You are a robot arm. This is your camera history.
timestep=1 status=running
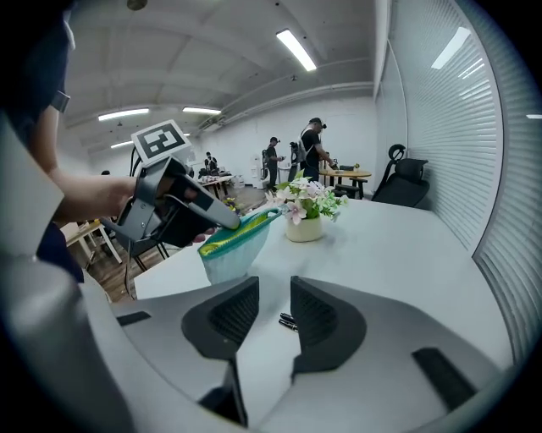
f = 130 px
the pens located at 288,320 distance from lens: 0.187m
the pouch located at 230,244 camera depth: 0.157m
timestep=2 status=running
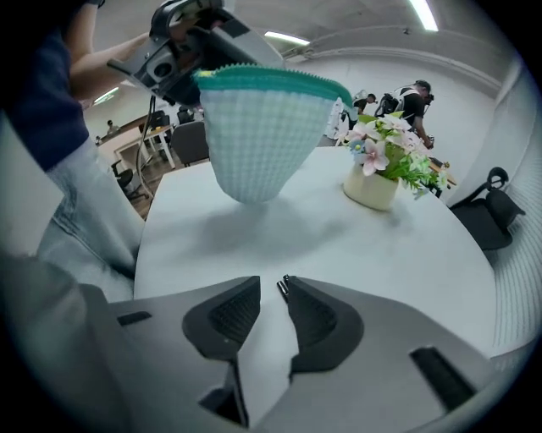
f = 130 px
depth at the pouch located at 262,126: 0.095m
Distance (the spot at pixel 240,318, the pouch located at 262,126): 0.152m
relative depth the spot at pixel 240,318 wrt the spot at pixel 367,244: -0.114m
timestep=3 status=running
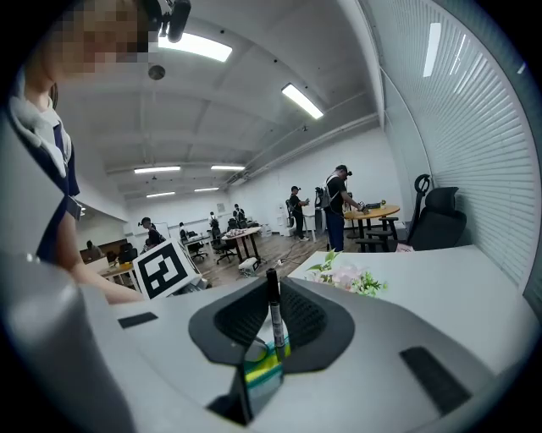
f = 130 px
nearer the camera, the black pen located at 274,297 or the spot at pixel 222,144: the black pen located at 274,297
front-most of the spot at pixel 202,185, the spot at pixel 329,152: the spot at pixel 329,152
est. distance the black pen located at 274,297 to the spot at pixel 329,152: 4.037m
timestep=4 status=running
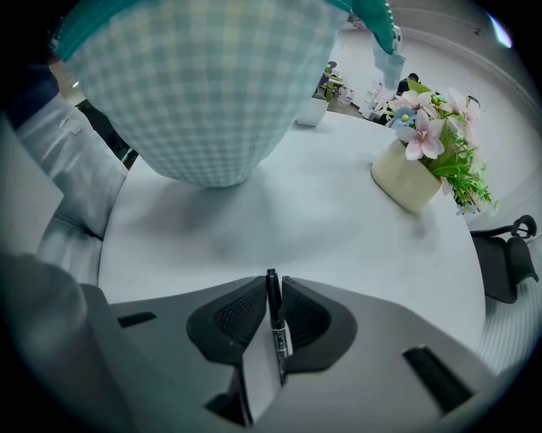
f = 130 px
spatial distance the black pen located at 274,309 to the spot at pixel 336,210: 0.131m
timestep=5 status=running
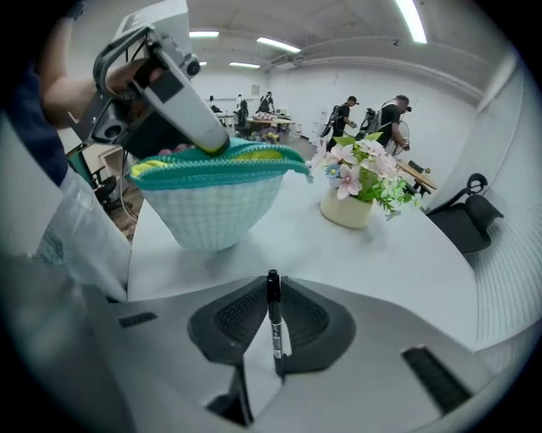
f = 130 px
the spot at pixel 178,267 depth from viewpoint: 0.183m
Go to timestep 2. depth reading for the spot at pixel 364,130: 0.206m
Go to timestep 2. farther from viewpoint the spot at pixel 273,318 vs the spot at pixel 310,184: the spot at pixel 310,184
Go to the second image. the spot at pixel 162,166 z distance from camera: 2.350m
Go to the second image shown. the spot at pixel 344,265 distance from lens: 0.169m
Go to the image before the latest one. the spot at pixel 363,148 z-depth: 0.245m
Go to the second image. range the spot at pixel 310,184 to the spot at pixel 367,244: 0.189m
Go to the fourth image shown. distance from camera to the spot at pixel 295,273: 0.113m
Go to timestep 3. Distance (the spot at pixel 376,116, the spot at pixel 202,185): 7.018m
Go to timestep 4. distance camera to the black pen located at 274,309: 0.101m
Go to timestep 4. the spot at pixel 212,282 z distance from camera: 0.103m
